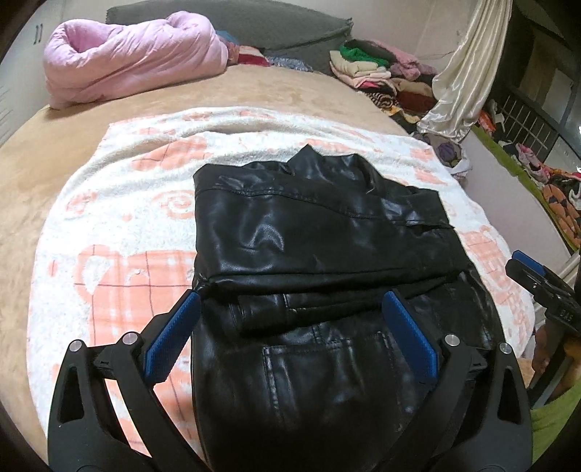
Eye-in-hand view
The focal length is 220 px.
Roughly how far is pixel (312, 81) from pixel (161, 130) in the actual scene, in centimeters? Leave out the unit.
106.8
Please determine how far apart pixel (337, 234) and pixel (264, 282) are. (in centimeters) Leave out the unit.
10.9
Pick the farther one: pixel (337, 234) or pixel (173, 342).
pixel (337, 234)
